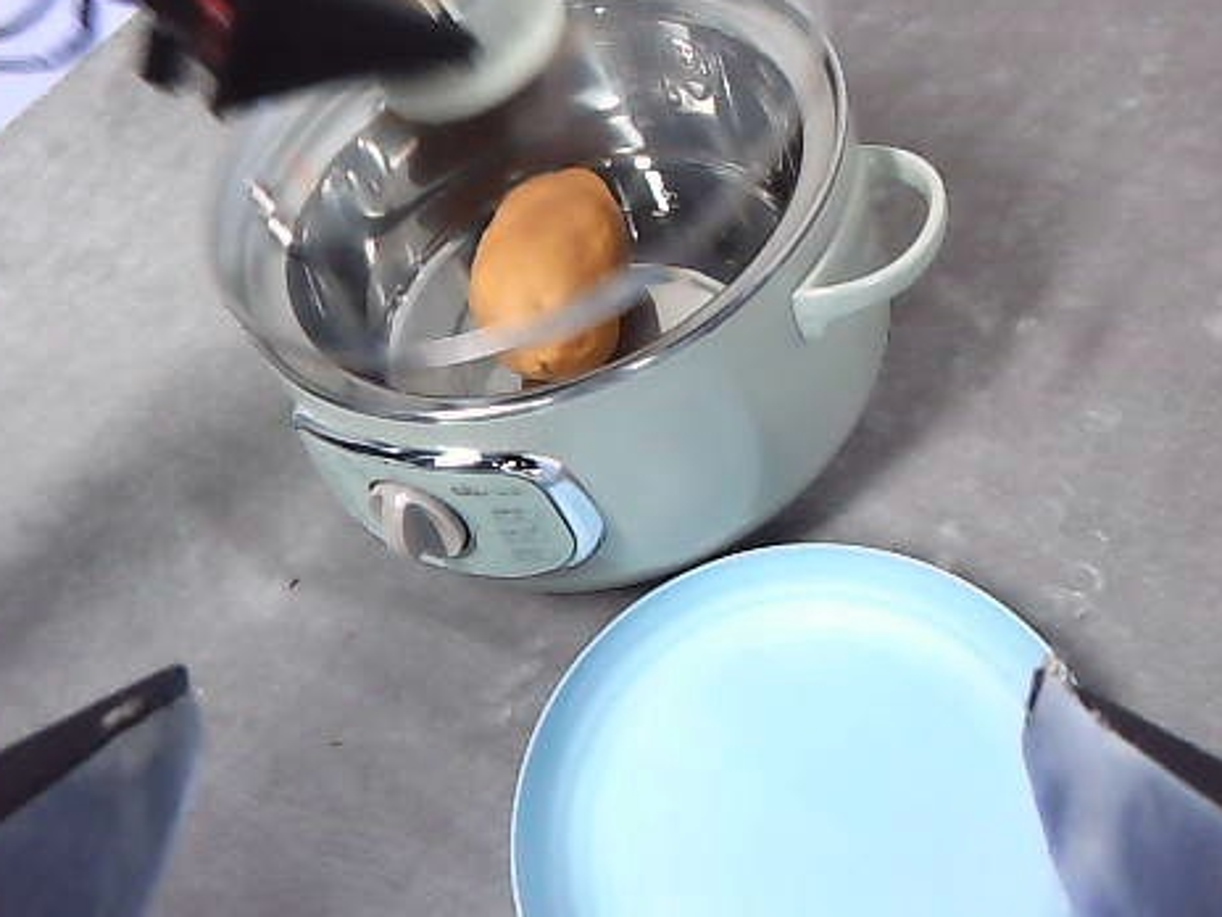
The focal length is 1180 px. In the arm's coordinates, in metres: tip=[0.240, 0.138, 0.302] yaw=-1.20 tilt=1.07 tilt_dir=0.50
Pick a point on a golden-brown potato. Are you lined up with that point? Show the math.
Golden-brown potato: at (549, 264)
Going straight down, the gripper lands: below the image
Offset right in the image ≈ -0.065 m
Offset up in the image ≈ 0.286 m
Image right, in the arm's axes = (cos(yaw), sin(yaw)) = (cos(-1.20), sin(-1.20)) = (0.362, -0.932)
Image up, in the arm's axes = (-sin(yaw), cos(yaw)) = (0.932, 0.362)
Move = offset right × image right + offset up × image up = -0.065 × (0.362, -0.932) + 0.286 × (0.932, 0.362) = (0.243, 0.164) m
New position = tip + move = (0.240, 0.138) + (0.243, 0.164) = (0.483, 0.302) m
Distance to move = √(0.243² + 0.164²) = 0.293 m
Lined up (within 0.02 m)? 0.293 ≥ 0.02, so no
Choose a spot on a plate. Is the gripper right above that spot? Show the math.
Plate: at (807, 818)
Going straight down, the gripper lands: below the image
Offset right in the image ≈ 0.006 m
Offset up in the image ≈ 0.099 m
Image right, in the arm's axes = (cos(yaw), sin(yaw)) = (cos(-1.20), sin(-1.20)) = (0.362, -0.932)
Image up, in the arm's axes = (-sin(yaw), cos(yaw)) = (0.932, 0.362)
Move = offset right × image right + offset up × image up = 0.006 × (0.362, -0.932) + 0.099 × (0.932, 0.362) = (0.094, 0.030) m
New position = tip + move = (0.240, 0.138) + (0.094, 0.030) = (0.334, 0.168) m
Distance to move = √(0.094² + 0.030²) = 0.099 m
Lined up (within 0.02 m)? 0.099 ≥ 0.02, so no
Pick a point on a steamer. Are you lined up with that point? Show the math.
Steamer: at (622, 409)
Going straight down, the gripper lands: below the image
Offset right in the image ≈ -0.032 m
Offset up in the image ≈ 0.190 m
Image right, in the arm's axes = (cos(yaw), sin(yaw)) = (cos(-1.20), sin(-1.20)) = (0.362, -0.932)
Image up, in the arm's axes = (-sin(yaw), cos(yaw)) = (0.932, 0.362)
Move = offset right × image right + offset up × image up = -0.032 × (0.362, -0.932) + 0.190 × (0.932, 0.362) = (0.165, 0.099) m
New position = tip + move = (0.240, 0.138) + (0.165, 0.099) = (0.405, 0.237) m
Distance to move = √(0.165² + 0.099²) = 0.192 m
Lined up (within 0.02 m)? 0.192 ≥ 0.02, so no
